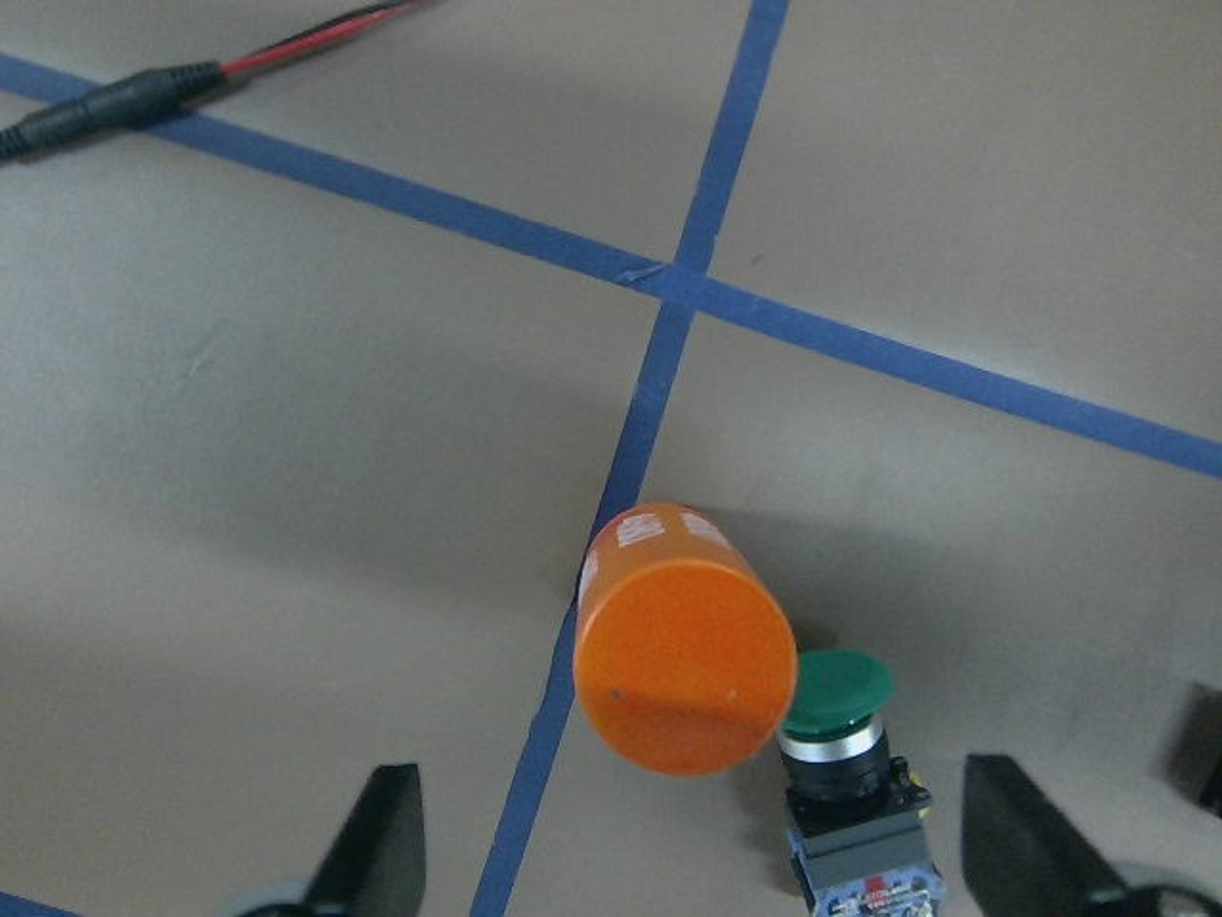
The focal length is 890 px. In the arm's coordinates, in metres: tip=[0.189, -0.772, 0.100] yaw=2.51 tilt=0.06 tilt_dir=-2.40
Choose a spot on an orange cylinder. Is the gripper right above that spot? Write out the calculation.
Orange cylinder: at (684, 654)
Where the gripper would land: (676, 735)
Error right in the image ≈ 0.002 m
Error up in the image ≈ 0.018 m
Image right, in the arm's axes = (cos(yaw), sin(yaw)) = (cos(2.51), sin(2.51)) = (-0.807, 0.590)
Image up, in the arm's axes = (-sin(yaw), cos(yaw)) = (-0.590, -0.807)
Move = error right · image right + error up · image up = 0.002 · (-0.807, 0.590) + 0.018 · (-0.590, -0.807) = (-0.012, -0.013) m
Goal = tip + move = (0.189, -0.772) + (-0.012, -0.013) = (0.177, -0.785) m
Distance to move = √((-0.012)² + (-0.013)²) = 0.018 m
Lined up (within 0.02 m)? 0.018 < 0.02, so yes
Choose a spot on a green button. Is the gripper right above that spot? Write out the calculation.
Green button: at (846, 686)
Where the gripper would land: (676, 735)
Error right in the image ≈ 0.048 m
Error up in the image ≈ -0.007 m (measured in the arm's xy plane; from this camera angle, the point appears above the landing spot)
Image right, in the arm's axes = (cos(yaw), sin(yaw)) = (cos(2.51), sin(2.51)) = (-0.807, 0.590)
Image up, in the arm's axes = (-sin(yaw), cos(yaw)) = (-0.590, -0.807)
Move = error right · image right + error up · image up = 0.048 · (-0.807, 0.590) + (-0.007) · (-0.590, -0.807) = (-0.035, 0.034) m
Goal = tip + move = (0.189, -0.772) + (-0.035, 0.034) = (0.154, -0.738) m
Distance to move = √((-0.035)² + 0.034²) = 0.049 m
Lined up (within 0.02 m)? 0.049 ≥ 0.02, so no
